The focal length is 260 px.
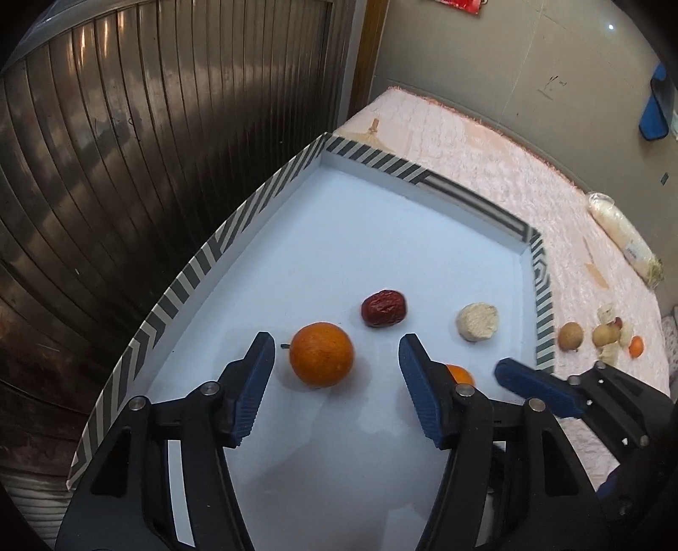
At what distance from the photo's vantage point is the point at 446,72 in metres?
0.477

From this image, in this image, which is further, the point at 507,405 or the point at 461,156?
the point at 461,156

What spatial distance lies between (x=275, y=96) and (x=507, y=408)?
0.465 metres

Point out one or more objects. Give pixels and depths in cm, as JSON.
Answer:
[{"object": "shutter", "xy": [169, 148], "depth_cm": 21.6}]

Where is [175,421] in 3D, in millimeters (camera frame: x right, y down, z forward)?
(-50, 45, 62)

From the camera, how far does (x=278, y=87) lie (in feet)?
1.104

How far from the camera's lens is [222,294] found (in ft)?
0.503

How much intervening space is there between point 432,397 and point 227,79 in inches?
14.39

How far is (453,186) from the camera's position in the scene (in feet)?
0.662

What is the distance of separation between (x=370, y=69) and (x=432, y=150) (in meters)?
0.456

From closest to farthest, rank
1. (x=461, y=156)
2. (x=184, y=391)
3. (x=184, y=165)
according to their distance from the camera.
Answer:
(x=184, y=391)
(x=184, y=165)
(x=461, y=156)

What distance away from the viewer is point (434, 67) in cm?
47.9

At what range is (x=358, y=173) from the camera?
230mm

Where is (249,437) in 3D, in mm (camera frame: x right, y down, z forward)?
(-44, 82, 111)

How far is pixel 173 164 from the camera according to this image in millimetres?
234

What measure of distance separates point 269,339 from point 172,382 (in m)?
0.071

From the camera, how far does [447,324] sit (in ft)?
0.533
